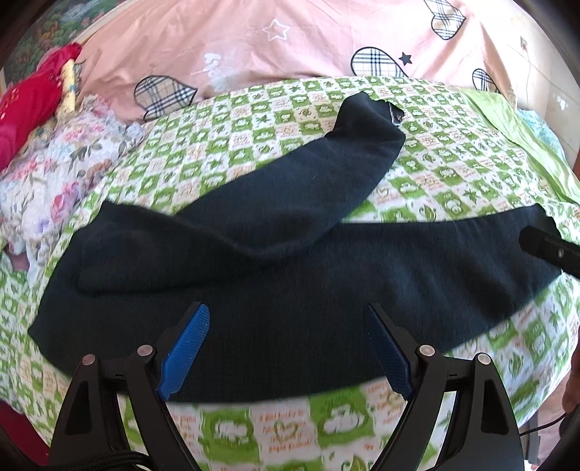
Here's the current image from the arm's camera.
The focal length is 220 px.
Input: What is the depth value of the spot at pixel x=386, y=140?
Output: Approx. 11.1 in.
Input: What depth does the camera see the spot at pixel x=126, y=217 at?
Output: Approx. 8.3 in.
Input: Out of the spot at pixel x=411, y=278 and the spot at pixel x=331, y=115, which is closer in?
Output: The spot at pixel x=411, y=278.
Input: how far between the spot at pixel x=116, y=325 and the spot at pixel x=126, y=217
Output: Approx. 4.8 in.
